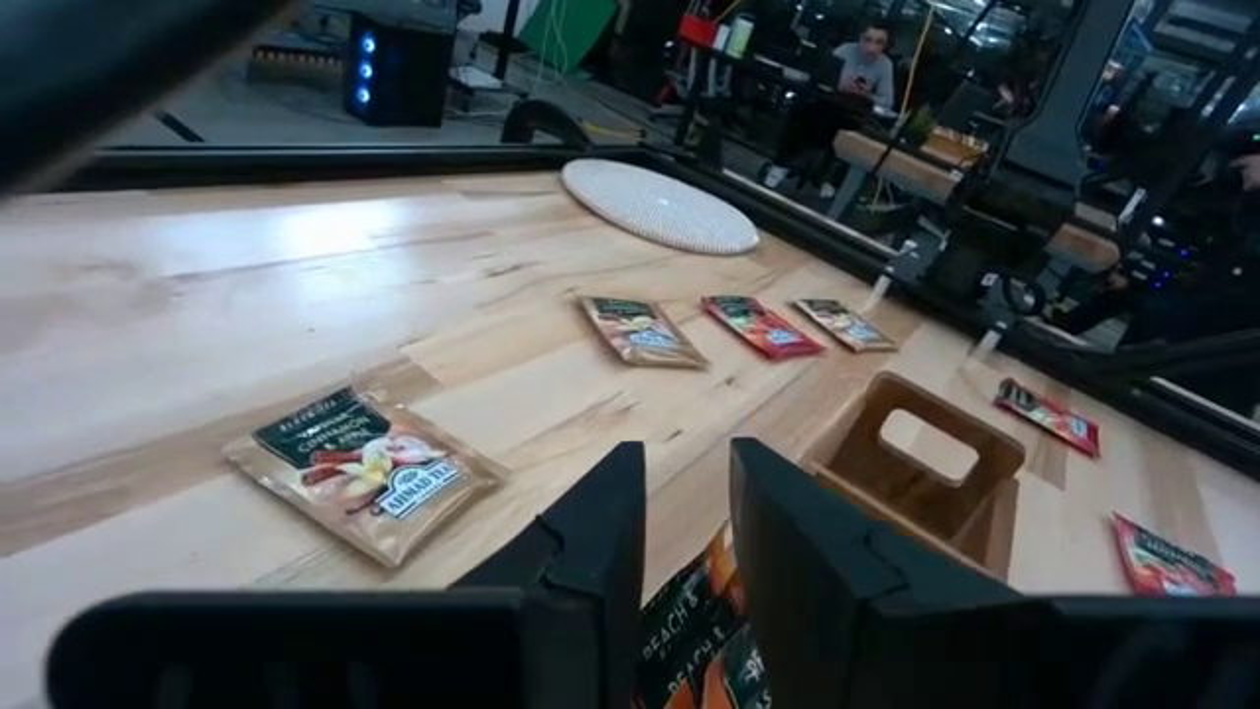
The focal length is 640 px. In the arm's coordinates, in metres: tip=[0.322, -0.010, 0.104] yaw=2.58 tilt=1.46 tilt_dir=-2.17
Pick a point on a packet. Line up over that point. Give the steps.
Packet: pixel (751, 318)
Where the gripper would land: below the image
Offset right in the image ≈ 0.105 m
Offset up in the image ≈ 0.331 m
Image right, in the arm's axes = (cos(yaw), sin(yaw)) = (cos(2.58), sin(2.58)) = (-0.846, 0.533)
Image up, in the arm's axes = (-sin(yaw), cos(yaw)) = (-0.533, -0.846)
Move = offset right × image right + offset up × image up = 0.105 × (-0.846, 0.533) + 0.331 × (-0.533, -0.846) = (-0.265, -0.224) m
Goal = tip + move = (0.322, -0.010) + (-0.265, -0.224) = (0.057, -0.234) m
Distance to move = √((-0.265)² + (-0.224)²) = 0.347 m
Already lined up (within 0.02 m)? 0.347 ≥ 0.02, so no
